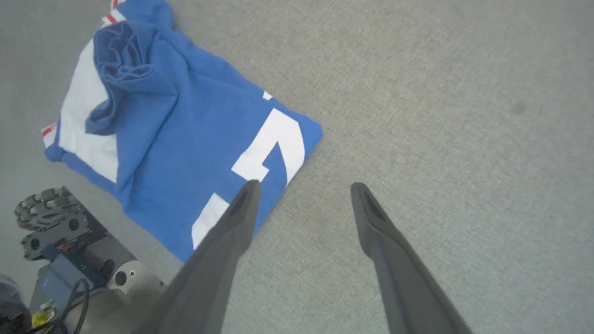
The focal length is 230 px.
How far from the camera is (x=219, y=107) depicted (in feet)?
0.577

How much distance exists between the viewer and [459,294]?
17.2 centimetres

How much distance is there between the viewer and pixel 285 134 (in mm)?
170

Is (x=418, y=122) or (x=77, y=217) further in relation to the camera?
(x=77, y=217)

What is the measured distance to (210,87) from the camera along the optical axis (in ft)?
0.592

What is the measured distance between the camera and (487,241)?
0.569 ft

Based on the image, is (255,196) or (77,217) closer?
(255,196)

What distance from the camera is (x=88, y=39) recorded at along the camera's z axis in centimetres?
22.7

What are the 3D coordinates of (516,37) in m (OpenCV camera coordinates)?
(0.203, -0.119, 0.200)

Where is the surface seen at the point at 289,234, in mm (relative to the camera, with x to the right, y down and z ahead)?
(-6, 55, 188)

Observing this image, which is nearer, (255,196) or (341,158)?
(255,196)

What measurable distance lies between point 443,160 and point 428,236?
6.1 centimetres

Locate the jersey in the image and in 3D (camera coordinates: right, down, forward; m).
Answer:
(185, 153), at (-0.084, -0.010, 0.174)

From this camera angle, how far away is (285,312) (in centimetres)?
18.6

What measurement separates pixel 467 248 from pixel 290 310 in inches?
5.81

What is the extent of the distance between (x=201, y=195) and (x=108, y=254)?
0.405 m

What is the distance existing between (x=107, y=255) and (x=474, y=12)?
2.135ft

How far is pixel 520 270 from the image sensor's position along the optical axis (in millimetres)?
170
